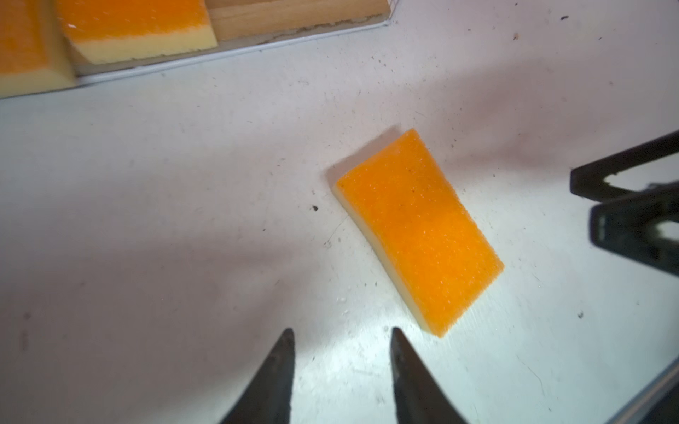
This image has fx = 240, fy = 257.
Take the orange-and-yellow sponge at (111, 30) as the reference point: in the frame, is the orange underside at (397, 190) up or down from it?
down
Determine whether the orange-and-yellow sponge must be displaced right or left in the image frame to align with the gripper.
right
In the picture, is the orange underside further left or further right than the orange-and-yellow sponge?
right
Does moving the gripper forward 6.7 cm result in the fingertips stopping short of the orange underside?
yep
